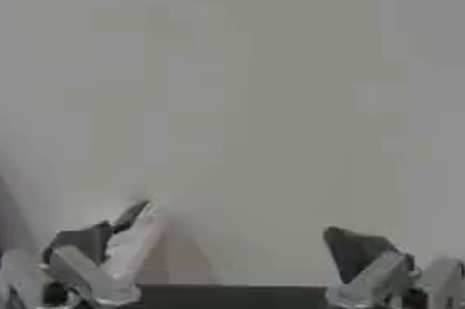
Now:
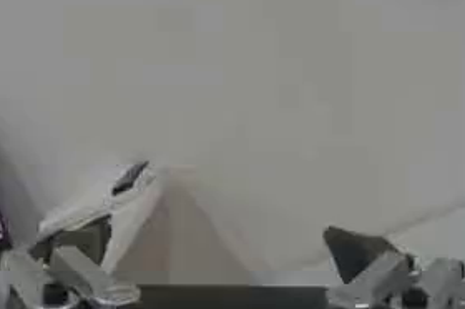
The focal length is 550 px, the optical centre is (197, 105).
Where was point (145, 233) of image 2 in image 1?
[142, 271]
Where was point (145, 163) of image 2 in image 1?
[144, 203]
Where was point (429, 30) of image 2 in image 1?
[430, 82]
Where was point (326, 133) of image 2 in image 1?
[326, 179]
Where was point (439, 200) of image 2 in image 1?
[437, 250]
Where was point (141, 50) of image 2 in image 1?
[146, 89]
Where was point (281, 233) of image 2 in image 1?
[278, 276]
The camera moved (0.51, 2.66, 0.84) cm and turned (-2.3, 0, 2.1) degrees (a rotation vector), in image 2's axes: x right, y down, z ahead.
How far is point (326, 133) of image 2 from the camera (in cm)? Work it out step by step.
In image 1: (326, 179)
Lens distortion: small
Without the rotation = (326, 179) rotated by (2.3, 0, -2.1) degrees = (328, 152)
Shift in y = 152 - 133 = 19 px
Pixels from centre = 152 - 105 = 47 px
Depth = (focal length · move down - pixels from centre · move ahead) / shift = (550 · 2.66 - 47 · 0.84) / 19 = (1463 - 39.48) / 19 = 1423.52 / 19 = 74.9 cm
